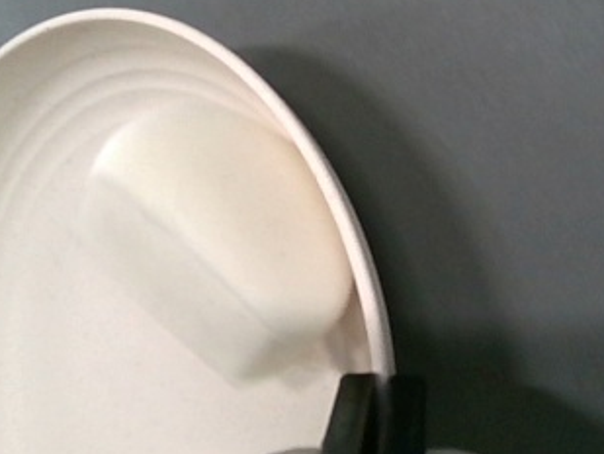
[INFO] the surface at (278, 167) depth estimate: 181mm.
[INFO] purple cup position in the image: No purple cup in view.
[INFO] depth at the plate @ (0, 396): 273mm.
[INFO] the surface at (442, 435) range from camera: 190mm.
